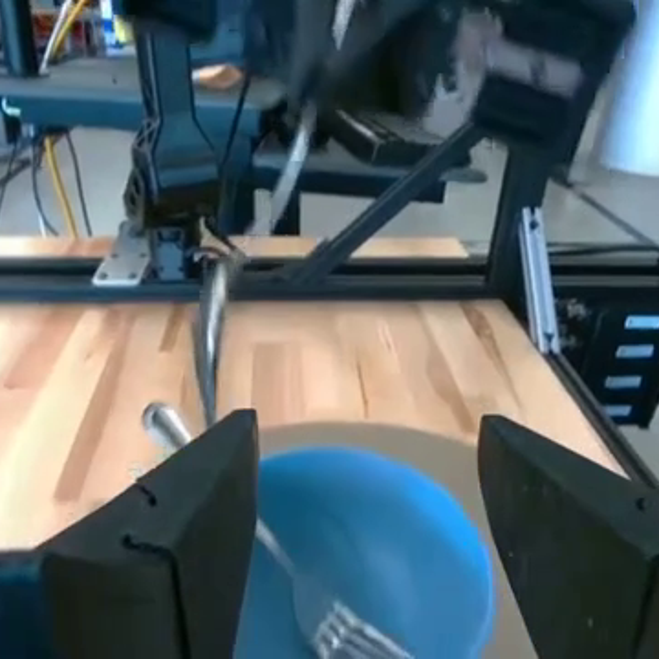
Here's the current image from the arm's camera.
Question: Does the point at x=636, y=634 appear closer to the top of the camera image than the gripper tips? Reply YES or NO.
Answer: NO

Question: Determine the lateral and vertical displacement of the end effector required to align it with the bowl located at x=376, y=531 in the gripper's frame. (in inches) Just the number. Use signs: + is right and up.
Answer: 0.8, -6.6

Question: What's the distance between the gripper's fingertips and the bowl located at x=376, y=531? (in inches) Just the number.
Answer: 9.8

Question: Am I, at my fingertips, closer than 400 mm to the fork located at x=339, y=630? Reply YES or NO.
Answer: YES

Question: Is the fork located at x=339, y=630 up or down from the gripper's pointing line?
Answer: down

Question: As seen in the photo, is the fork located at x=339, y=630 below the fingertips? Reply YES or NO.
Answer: YES

